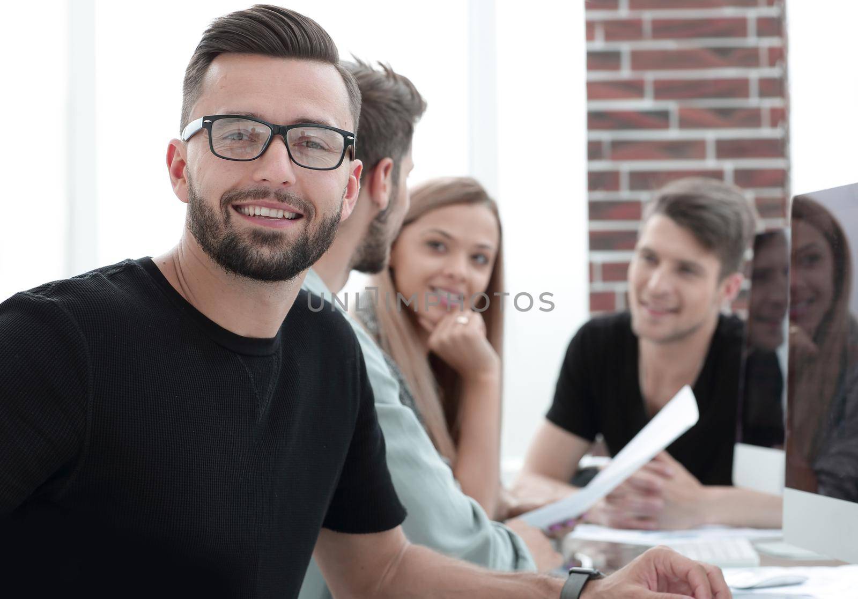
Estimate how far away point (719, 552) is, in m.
1.435
